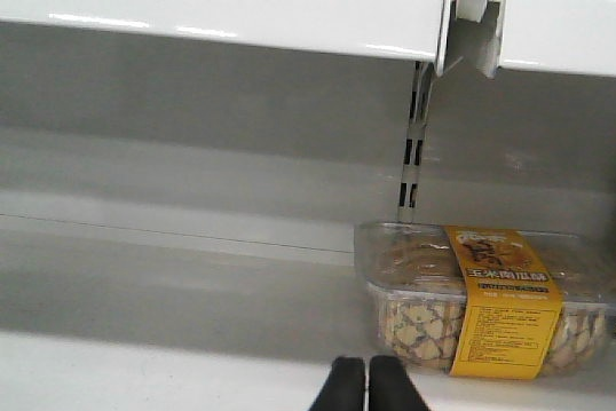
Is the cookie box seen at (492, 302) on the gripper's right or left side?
Right

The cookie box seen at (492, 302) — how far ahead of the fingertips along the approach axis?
Approximately 11.5in

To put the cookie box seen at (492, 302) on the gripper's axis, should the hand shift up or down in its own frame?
Down

